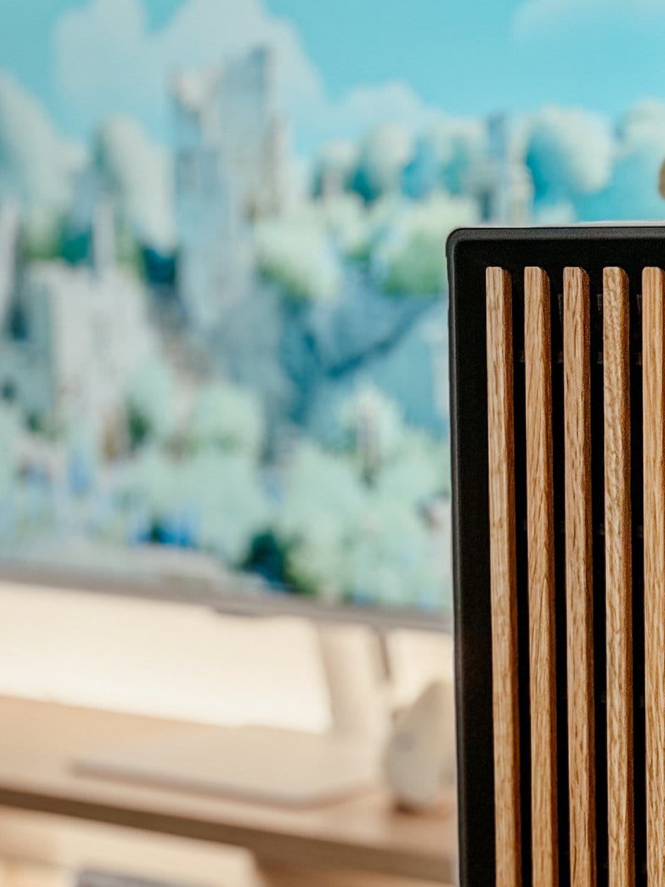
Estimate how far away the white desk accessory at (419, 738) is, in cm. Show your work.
Edges: (431, 682), (435, 812)
Physical size ≈ 9.6 cm
Apparent size = √((435 − 431)² + (812 − 682)²) = 130 px
Focal length ≈ 1830 px
Distance from the camera = focal length × physical size ÷ apparent size = 1830 × 9.6 ÷ 130 = 135.1 cm
